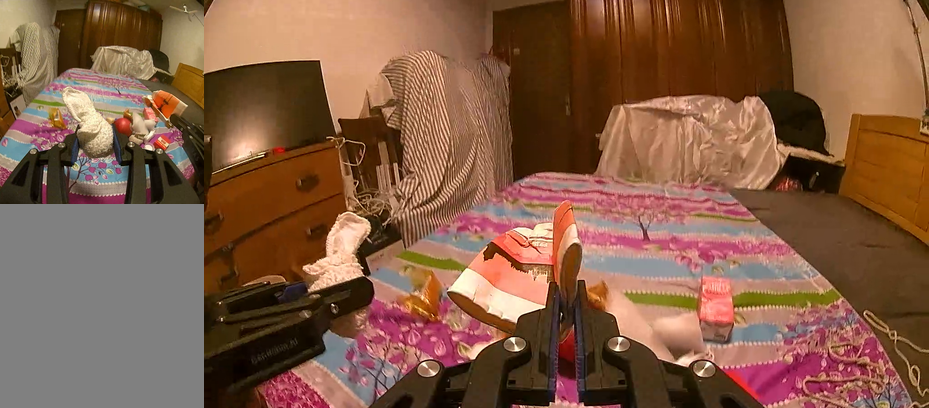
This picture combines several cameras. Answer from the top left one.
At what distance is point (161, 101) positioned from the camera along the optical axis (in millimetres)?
161

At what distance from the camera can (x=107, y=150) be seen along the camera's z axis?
8.9 cm

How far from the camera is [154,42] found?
1.825 meters

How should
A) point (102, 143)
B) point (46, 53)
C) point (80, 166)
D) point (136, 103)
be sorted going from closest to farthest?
1. point (102, 143)
2. point (80, 166)
3. point (136, 103)
4. point (46, 53)

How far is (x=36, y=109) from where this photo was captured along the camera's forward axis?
37.3 centimetres

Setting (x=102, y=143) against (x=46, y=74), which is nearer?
(x=102, y=143)

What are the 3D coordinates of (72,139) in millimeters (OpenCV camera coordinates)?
(-28, 35, 84)

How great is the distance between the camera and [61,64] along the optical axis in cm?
232.5

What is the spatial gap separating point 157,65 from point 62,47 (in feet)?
7.616

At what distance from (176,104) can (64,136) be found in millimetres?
323

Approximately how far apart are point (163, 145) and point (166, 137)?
6.1cm

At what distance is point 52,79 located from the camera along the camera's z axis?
1.453 m

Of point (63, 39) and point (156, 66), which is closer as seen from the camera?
point (156, 66)

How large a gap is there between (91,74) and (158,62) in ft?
4.648

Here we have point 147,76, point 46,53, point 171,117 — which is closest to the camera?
point 171,117

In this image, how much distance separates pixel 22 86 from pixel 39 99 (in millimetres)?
670

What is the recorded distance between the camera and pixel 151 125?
1.137 ft

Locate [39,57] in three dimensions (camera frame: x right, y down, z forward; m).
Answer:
(-0.875, -0.638, 1.058)

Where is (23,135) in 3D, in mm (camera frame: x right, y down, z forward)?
(-269, 114, 232)

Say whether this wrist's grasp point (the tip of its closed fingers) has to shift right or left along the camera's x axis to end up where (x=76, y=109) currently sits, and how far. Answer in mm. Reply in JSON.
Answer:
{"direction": "left", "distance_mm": 22}

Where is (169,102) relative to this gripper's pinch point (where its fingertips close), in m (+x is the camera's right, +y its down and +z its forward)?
(0.137, -0.038, 0.023)

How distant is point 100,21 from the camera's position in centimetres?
154.5

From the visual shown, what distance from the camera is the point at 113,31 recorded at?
1680mm

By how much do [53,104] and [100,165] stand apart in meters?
0.369

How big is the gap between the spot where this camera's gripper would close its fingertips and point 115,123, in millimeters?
220

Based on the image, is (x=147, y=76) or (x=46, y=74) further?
(x=147, y=76)

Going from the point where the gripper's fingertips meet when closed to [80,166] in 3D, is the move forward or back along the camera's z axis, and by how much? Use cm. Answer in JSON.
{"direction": "forward", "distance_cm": 7.7}
